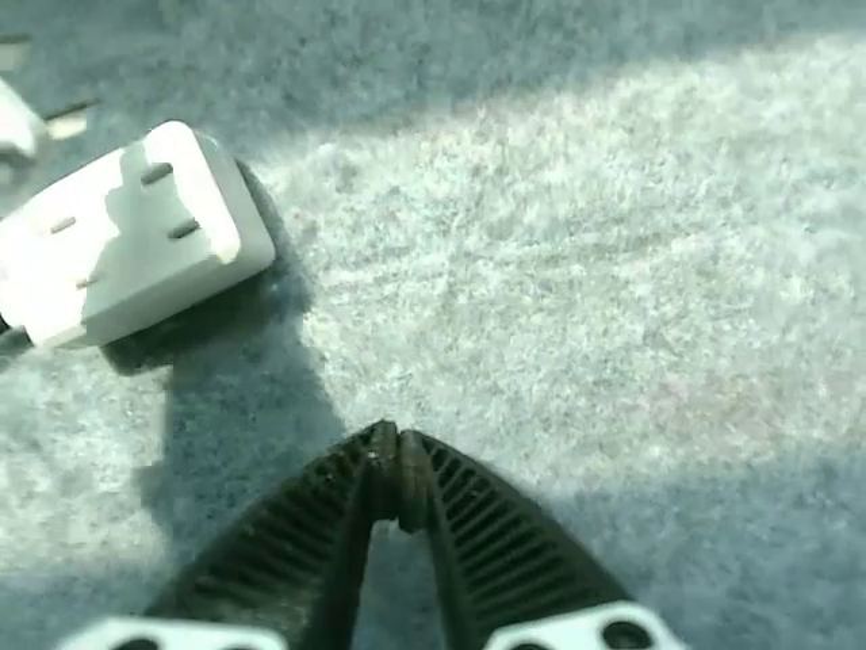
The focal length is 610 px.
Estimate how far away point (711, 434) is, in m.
0.133
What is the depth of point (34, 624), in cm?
13.9
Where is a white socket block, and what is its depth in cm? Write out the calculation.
Position in the image: (130, 244)
Opposite edges: (82, 167), (159, 321)
Apparent span = sqrt((159 - 82)^2 + (321 - 167)^2) = 172 px
True span ≈ 3.4 cm
Distance = focal length * true span / apparent span = 610 * 3.4 / 172 = 12.1 cm
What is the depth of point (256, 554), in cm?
8.3
